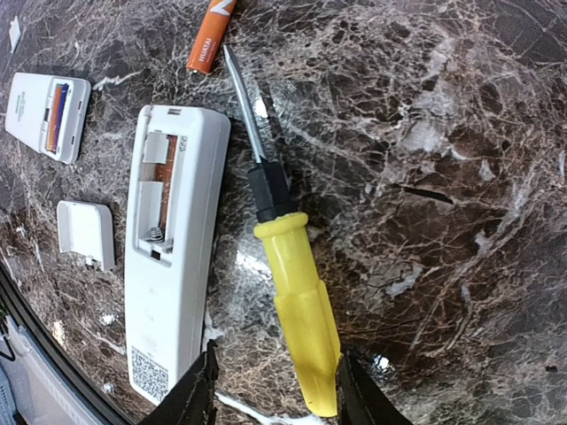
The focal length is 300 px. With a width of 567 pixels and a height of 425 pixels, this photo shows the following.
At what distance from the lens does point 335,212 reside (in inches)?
4.13

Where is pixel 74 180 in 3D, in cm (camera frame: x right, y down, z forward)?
(-13.2, -2.2, 16.9)

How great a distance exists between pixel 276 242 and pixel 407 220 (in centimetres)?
4.4

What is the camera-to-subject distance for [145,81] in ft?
0.443

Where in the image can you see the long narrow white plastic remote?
(173, 292)

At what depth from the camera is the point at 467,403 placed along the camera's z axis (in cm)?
8.9

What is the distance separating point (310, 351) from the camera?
9.8 centimetres

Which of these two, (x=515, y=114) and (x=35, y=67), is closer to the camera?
(x=515, y=114)

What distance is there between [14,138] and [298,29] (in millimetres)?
293

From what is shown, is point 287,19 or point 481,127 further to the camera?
point 287,19

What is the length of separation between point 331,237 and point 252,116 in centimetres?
5.1

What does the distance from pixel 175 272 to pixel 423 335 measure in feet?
0.314

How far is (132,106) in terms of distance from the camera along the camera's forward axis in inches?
5.51

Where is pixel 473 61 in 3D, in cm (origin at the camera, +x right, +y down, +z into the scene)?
(6.7, -5.1, 7.9)

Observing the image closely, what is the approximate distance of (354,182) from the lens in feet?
0.331

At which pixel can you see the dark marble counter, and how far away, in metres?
(461, 177), 0.086 metres

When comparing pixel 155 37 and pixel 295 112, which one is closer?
pixel 295 112

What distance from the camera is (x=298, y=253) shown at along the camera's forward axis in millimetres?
96

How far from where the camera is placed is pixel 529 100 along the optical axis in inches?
2.84

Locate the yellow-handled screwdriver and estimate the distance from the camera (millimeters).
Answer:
(297, 301), 96 millimeters

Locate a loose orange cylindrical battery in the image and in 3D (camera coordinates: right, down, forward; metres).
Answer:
(211,35), at (-0.026, -0.072, 0.108)

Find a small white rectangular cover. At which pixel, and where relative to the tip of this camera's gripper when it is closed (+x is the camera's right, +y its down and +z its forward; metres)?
(87, 232), offset (-0.116, -0.040, 0.069)
